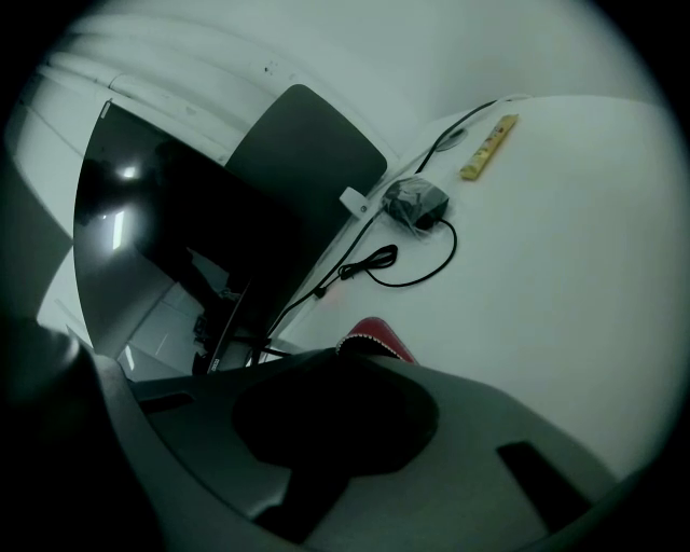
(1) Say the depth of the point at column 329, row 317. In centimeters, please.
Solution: Around 23.5 centimeters.
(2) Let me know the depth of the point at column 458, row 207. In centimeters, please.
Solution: Roughly 14.7 centimeters.
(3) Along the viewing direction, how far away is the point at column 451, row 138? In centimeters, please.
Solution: 20.4 centimeters or so.
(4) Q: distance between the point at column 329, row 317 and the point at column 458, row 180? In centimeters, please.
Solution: That's roughly 25.3 centimeters.
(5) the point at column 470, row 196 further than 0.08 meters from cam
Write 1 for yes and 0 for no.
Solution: 1
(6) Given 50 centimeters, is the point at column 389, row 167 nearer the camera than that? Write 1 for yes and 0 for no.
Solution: 1
